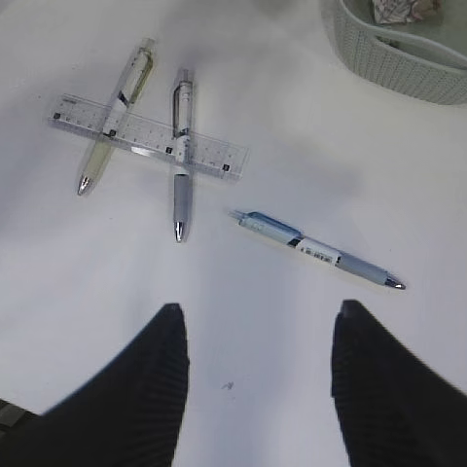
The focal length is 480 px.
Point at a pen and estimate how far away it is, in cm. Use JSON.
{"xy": [266, 226], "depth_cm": 37.8}
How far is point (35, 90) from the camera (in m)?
0.42
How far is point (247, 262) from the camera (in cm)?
38.2
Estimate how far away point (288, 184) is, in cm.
39.4
